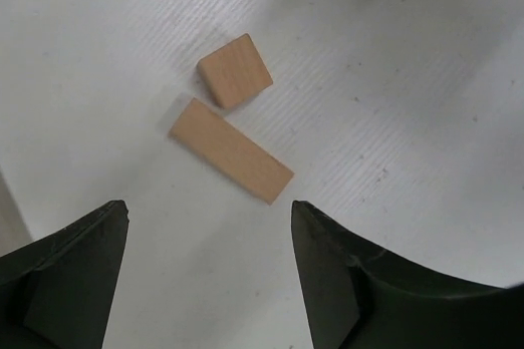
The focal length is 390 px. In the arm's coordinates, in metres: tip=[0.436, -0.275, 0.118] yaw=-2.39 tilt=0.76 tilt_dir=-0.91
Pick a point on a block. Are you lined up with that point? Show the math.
Block: pixel (200, 129)
Spot straight below the gripper: (199, 172)
Gap right in the picture: about 0.001 m
Gap up in the picture: about 0.027 m
Picture right, in the arm's axes = (cos(yaw), sin(yaw)) = (cos(-2.39), sin(-2.39)) = (-0.731, -0.683)
Picture up, in the arm's axes = (-sin(yaw), cos(yaw)) = (0.683, -0.731)
Move = gap right * picture right + gap up * picture up = 0.001 * (-0.731, -0.683) + 0.027 * (0.683, -0.731) = (0.018, -0.020) m
Target = tip + move = (0.436, -0.275) + (0.018, -0.020) = (0.454, -0.295) m
Distance to move = sqrt(0.018^2 + (-0.020)^2) = 0.027 m
Lined up (within 0.02 m)? 0.027 >= 0.02, so no
